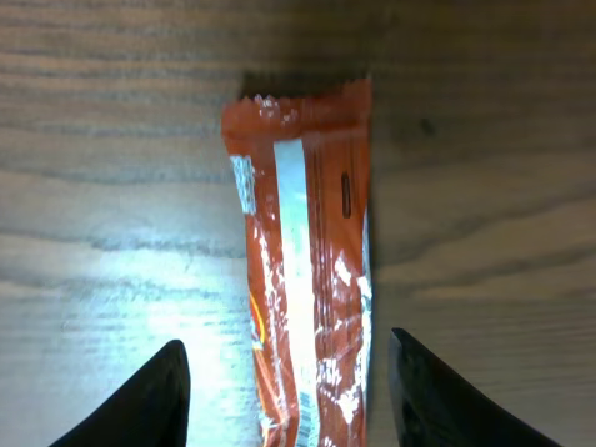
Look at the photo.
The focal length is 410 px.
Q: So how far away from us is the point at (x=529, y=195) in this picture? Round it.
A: about 16 cm
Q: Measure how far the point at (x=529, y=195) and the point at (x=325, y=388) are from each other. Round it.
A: about 11 cm
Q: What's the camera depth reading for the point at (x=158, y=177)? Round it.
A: about 15 cm
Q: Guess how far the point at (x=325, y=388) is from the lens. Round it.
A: about 16 cm
